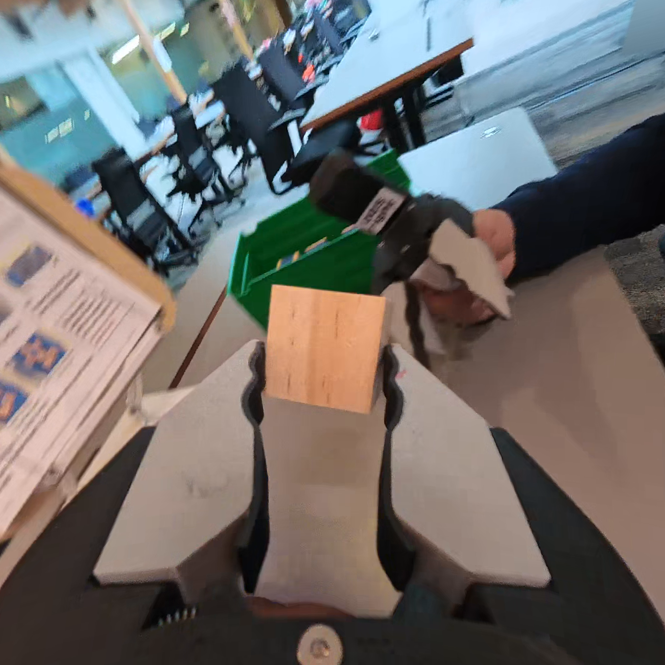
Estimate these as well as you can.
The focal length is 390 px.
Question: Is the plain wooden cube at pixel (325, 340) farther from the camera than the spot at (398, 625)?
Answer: Yes.

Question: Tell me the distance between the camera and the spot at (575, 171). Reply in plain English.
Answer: Approximately 16.3 inches.

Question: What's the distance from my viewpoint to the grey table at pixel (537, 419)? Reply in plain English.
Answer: 12.3 inches, roughly.

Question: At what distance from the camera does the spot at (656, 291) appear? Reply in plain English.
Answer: Approximately 51.2 inches.

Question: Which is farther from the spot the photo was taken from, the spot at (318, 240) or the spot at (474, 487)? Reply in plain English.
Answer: The spot at (318, 240), I'd say.

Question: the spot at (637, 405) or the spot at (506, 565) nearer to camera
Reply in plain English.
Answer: The spot at (506, 565) is closer to the camera.

